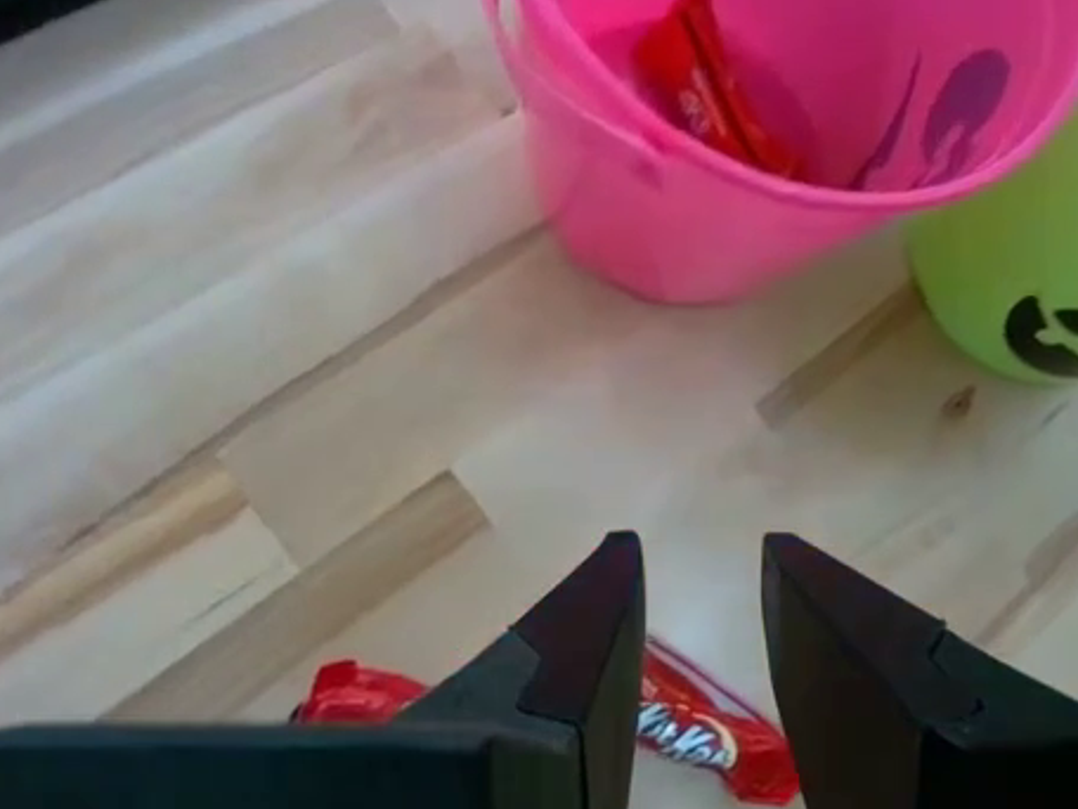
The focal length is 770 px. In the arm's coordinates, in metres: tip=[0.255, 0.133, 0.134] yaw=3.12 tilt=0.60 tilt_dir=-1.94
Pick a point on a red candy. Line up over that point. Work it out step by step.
Red candy: at (686, 725)
Going straight down, the gripper lands at: (568, 583)
Gap right in the picture ≈ 0.032 m
Gap up in the picture ≈ -0.040 m
Picture right, in the arm's axes = (cos(yaw), sin(yaw)) = (cos(3.12), sin(3.12)) = (-1.000, 0.022)
Picture up, in the arm's axes = (-sin(yaw), cos(yaw)) = (-0.022, -1.000)
Move = gap right · picture right + gap up · picture up = 0.032 · (-1.000, 0.022) + (-0.040) · (-0.022, -1.000) = (-0.031, 0.041) m
New position = tip + move = (0.255, 0.133) + (-0.031, 0.041) = (0.224, 0.174) m
Length of the move = √((-0.031)² + 0.041²) = 0.051 m
Lined up before the move (within 0.02 m)? 0.051 ≥ 0.02, so no
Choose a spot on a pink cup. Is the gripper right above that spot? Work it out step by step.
Pink cup: at (821, 117)
Going straight down, the gripper lands at: (568, 583)
Gap right in the picture ≈ 0.086 m
Gap up in the picture ≈ 0.163 m
Picture right, in the arm's axes = (cos(yaw), sin(yaw)) = (cos(3.12), sin(3.12)) = (-1.000, 0.022)
Picture up, in the arm's axes = (-sin(yaw), cos(yaw)) = (-0.022, -1.000)
Move = gap right · picture right + gap up · picture up = 0.086 · (-1.000, 0.022) + 0.163 · (-0.022, -1.000) = (-0.090, -0.161) m
New position = tip + move = (0.255, 0.133) + (-0.090, -0.161) = (0.165, -0.028) m
Length of the move = √((-0.090)² + (-0.161)²) = 0.184 m
Lined up (within 0.02 m)? 0.184 ≥ 0.02, so no
